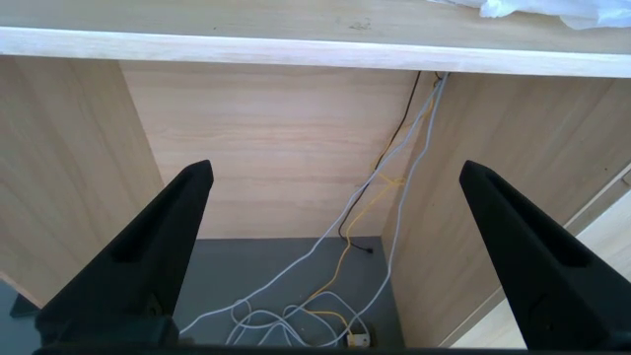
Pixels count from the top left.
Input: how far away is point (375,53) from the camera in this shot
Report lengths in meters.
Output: About 0.244 m from the camera.
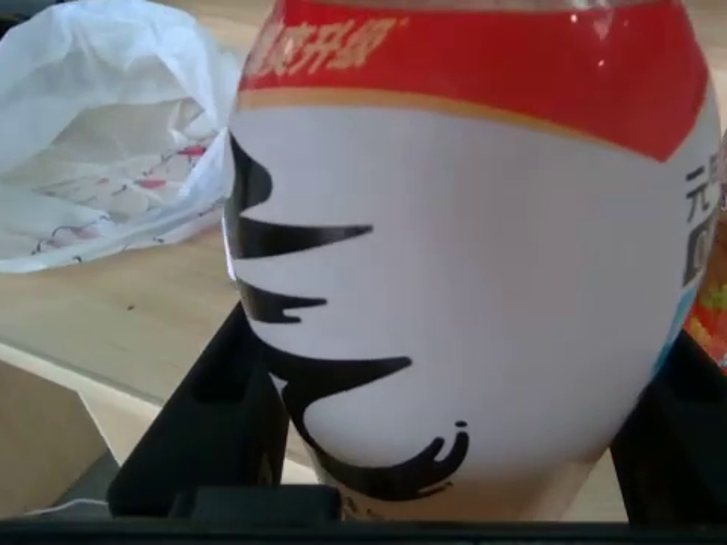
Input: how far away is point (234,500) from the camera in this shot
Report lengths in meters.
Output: About 0.061 m from the camera.
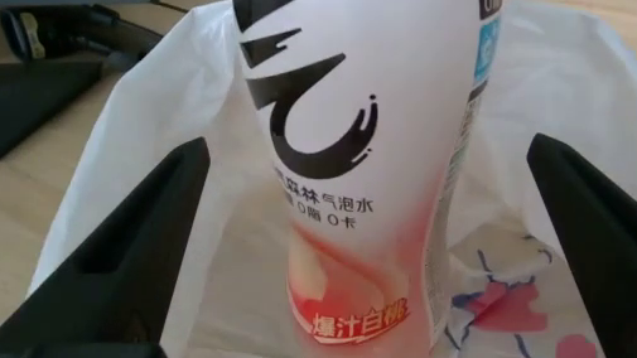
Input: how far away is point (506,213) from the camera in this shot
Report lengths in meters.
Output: About 0.193 m from the camera.
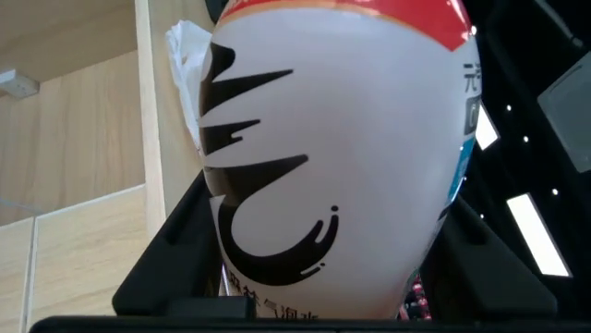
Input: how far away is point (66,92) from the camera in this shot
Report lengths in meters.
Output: About 1.070 m from the camera.
